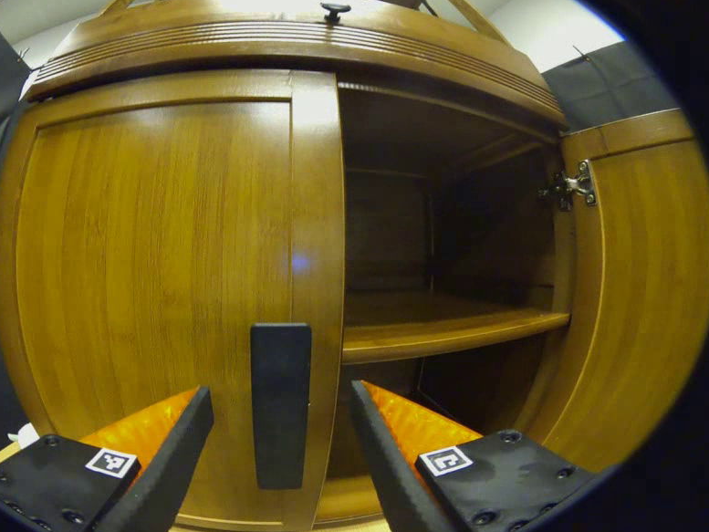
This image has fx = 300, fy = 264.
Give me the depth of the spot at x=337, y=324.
about 18.5 cm
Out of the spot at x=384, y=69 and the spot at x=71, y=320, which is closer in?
the spot at x=71, y=320
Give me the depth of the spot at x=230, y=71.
about 15.5 cm
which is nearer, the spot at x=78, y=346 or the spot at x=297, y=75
the spot at x=78, y=346
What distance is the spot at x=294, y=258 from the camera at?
about 17.5 cm
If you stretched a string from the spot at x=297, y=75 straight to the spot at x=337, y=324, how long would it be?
about 20.5 cm
